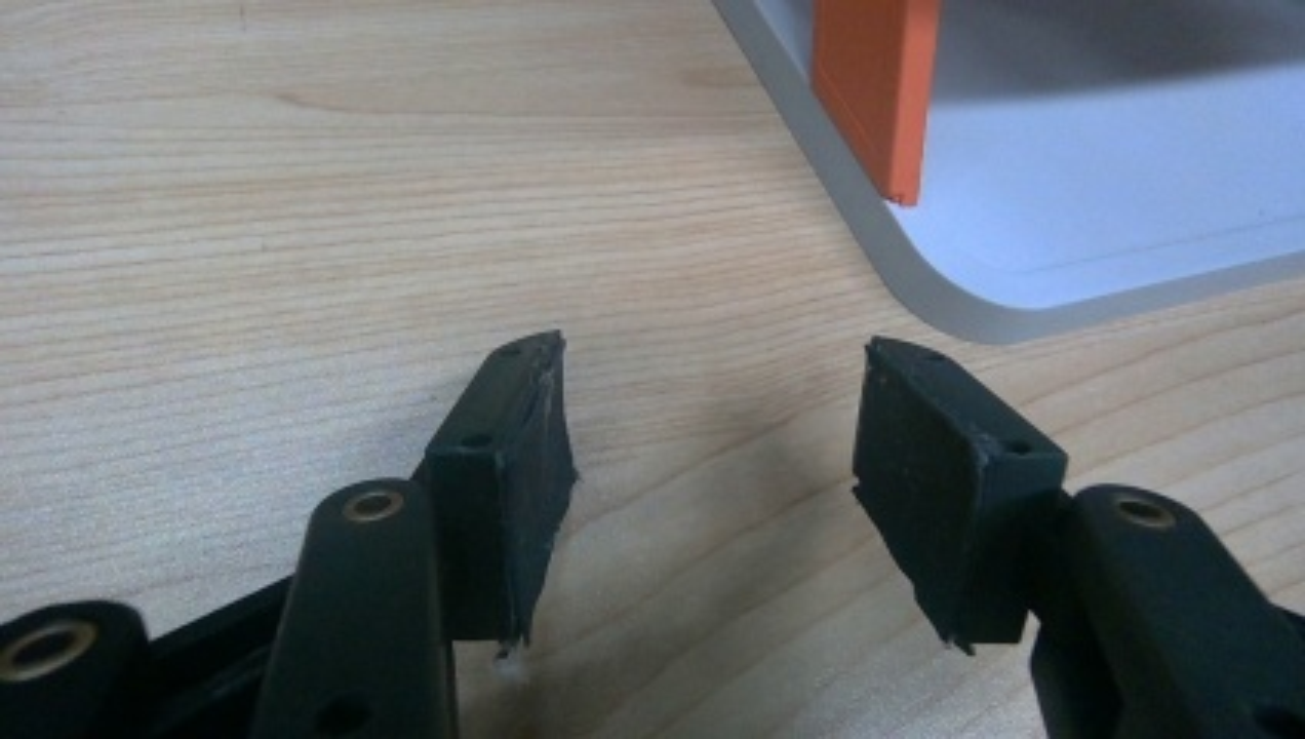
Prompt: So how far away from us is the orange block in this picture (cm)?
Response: roughly 13.0 cm

